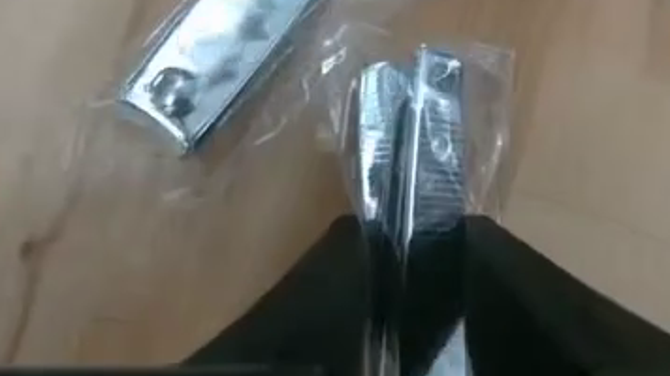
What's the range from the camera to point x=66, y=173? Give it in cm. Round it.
I'd estimate 10cm.
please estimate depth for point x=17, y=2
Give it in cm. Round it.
The depth is 10cm.
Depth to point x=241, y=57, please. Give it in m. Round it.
About 0.10m from the camera.
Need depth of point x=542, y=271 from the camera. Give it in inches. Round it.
Looks like 3in.
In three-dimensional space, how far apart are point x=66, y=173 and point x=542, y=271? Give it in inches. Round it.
Roughly 3in in a straight line.
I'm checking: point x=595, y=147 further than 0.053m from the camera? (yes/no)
Yes
